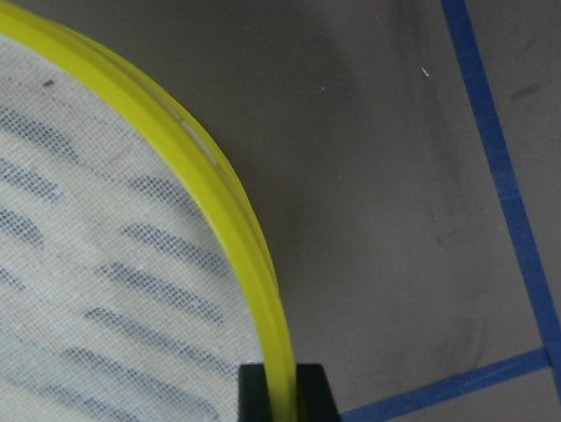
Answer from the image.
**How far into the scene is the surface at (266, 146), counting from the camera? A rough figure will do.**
26 cm.

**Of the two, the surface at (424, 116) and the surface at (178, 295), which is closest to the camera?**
The surface at (178, 295).

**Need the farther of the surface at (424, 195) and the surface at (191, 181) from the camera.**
The surface at (424, 195).

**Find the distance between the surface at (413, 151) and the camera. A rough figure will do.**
26 cm.

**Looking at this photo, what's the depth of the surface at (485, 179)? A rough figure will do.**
27 cm.

